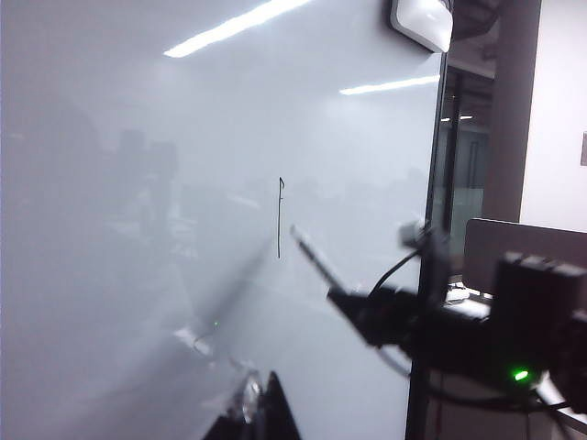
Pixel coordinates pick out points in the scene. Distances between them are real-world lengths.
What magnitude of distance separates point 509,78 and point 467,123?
1.574ft

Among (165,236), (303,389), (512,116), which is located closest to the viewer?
(165,236)

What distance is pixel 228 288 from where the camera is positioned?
48.1 centimetres

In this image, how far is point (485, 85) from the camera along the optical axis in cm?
327.6

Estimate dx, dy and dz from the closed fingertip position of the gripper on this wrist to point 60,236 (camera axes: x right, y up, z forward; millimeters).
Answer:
(-197, 25, 262)

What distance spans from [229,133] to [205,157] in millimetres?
41

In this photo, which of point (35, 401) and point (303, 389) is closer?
point (35, 401)

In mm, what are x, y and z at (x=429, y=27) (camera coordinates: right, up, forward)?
(200, 303, 652)

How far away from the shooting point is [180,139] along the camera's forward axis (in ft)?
1.374

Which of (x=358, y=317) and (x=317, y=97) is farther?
(x=317, y=97)

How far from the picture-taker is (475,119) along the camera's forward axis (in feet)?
11.006

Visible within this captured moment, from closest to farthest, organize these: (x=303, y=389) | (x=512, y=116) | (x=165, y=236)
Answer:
(x=165, y=236) → (x=303, y=389) → (x=512, y=116)

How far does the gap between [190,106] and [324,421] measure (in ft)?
1.574

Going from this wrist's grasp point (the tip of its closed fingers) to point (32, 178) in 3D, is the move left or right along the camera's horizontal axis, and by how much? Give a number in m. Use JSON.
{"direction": "left", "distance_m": 0.207}

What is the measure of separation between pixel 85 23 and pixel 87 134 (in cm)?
9.1

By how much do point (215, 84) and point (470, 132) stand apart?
333.6 centimetres

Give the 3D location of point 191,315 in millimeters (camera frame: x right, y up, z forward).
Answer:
(-119, -103, 452)

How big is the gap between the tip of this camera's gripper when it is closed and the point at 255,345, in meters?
0.441

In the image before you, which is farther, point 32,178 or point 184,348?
point 184,348

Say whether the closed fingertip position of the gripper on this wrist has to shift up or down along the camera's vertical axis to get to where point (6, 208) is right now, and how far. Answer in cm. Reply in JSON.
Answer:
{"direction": "up", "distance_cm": 4.8}

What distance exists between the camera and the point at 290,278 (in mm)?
546

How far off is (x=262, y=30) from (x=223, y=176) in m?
0.173

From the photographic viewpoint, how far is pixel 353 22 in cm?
57.1

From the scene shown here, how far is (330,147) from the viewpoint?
1.876 ft

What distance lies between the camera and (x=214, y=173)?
1.477 feet

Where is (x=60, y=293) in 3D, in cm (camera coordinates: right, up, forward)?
(-21.0, -6.3, 36.5)

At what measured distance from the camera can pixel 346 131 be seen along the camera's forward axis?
588 millimetres
